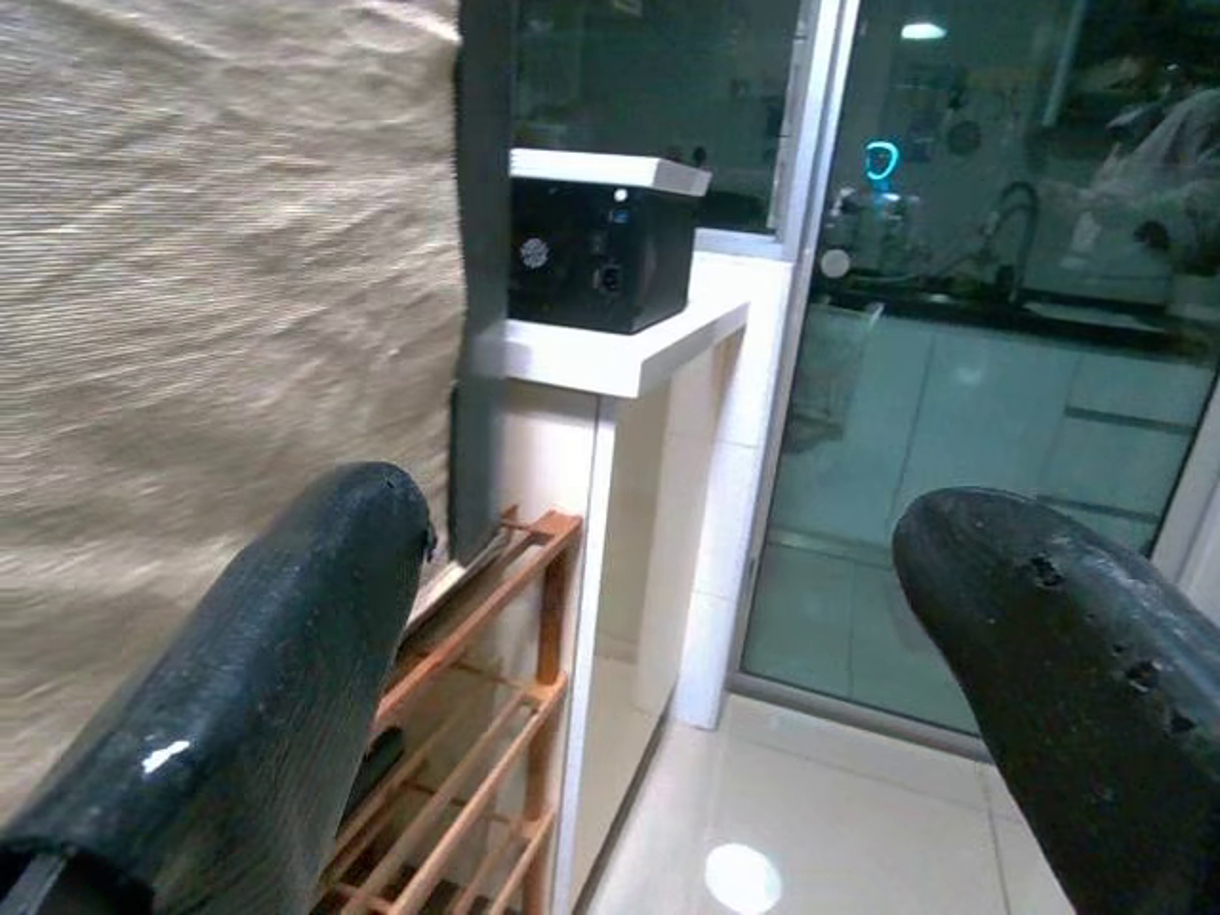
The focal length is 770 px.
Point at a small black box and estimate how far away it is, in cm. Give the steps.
Pixel: (603, 246)
Endpoints: (600, 329), (611, 156)
Apparent span = √((611 - 600)² + (329 - 156)²) = 173 px
True span ≈ 15.5 cm
Depth = focal length · true span / apparent span = 770 · 15.5 / 173 = 69.0 cm
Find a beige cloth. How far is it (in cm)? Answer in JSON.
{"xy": [235, 294], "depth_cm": 29.6}
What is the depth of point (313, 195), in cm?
32.5
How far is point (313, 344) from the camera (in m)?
0.339
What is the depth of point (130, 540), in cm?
27.4
